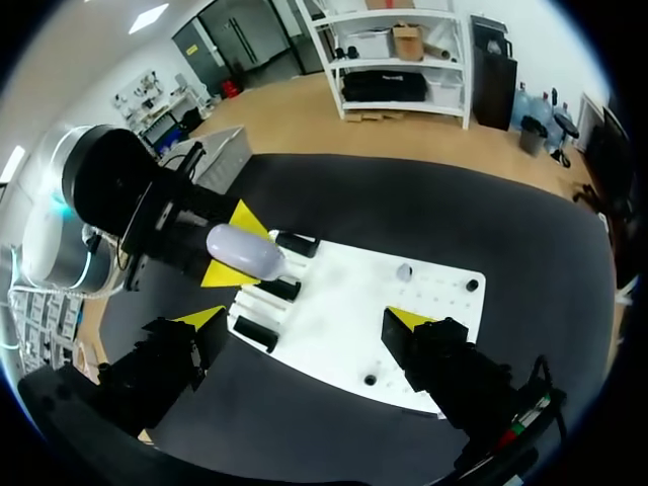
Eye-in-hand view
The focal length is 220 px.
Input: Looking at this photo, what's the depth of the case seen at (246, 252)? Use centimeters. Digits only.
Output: 11.9
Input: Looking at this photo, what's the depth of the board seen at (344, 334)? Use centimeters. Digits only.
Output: 20.9
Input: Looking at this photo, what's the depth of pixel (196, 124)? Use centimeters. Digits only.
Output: 337.4
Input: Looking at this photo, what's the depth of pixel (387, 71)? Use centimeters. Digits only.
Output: 148.0
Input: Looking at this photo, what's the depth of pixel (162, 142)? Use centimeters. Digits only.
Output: 270.9
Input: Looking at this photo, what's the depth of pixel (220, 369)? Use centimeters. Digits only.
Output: 23.2
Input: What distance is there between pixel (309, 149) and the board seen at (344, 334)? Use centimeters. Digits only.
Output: 170.4
